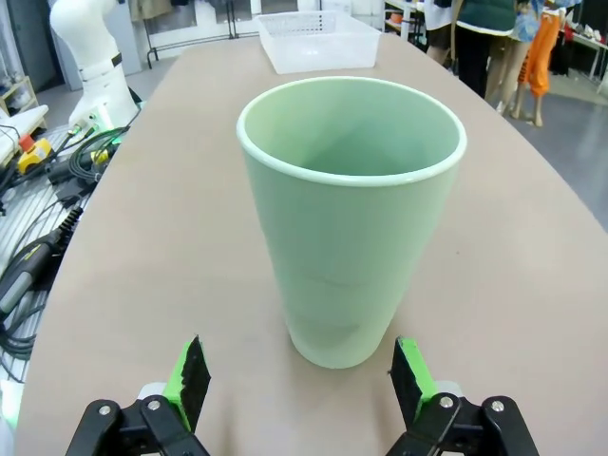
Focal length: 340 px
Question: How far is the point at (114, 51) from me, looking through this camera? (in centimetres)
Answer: 63.2 centimetres

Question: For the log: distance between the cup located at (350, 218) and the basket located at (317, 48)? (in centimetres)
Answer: 54.6 centimetres

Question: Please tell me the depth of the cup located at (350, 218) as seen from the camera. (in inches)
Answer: 4.1 inches

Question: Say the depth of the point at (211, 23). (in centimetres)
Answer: 321.8 centimetres

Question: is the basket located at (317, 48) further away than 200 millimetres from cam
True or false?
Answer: True

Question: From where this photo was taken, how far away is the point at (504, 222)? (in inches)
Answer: 12.1 inches

